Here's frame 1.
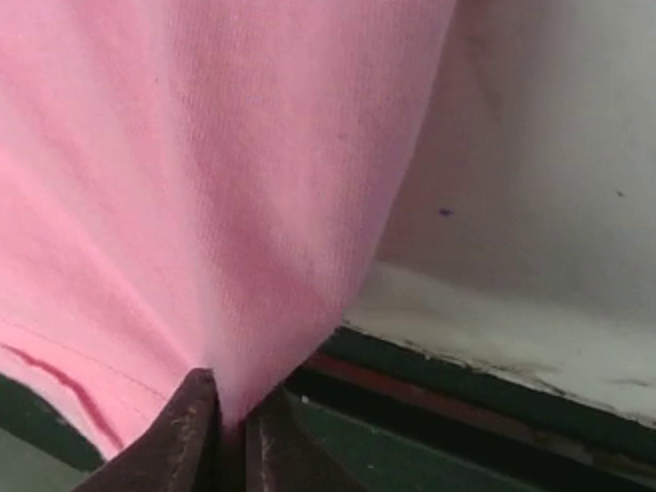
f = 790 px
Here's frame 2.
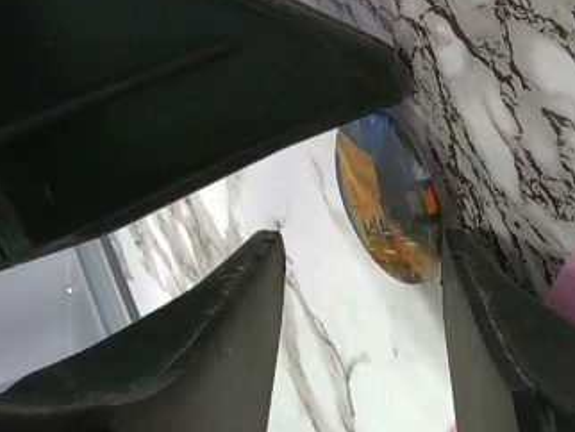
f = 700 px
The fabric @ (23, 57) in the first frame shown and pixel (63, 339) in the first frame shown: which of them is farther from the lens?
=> pixel (63, 339) in the first frame shown
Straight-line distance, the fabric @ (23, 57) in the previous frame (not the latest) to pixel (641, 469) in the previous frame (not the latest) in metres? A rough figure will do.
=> 0.16 m
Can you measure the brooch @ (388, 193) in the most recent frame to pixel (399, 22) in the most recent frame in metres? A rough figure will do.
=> 0.04 m
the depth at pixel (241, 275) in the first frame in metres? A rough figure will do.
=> 0.15 m
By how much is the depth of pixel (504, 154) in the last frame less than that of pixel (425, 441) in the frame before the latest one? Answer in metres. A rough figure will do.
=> 0.07 m
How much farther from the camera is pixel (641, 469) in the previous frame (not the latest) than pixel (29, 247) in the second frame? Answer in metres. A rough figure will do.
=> 0.03 m
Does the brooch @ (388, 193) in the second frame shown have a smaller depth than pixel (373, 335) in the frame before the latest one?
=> yes
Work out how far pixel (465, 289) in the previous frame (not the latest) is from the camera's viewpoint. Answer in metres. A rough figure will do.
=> 0.16 m
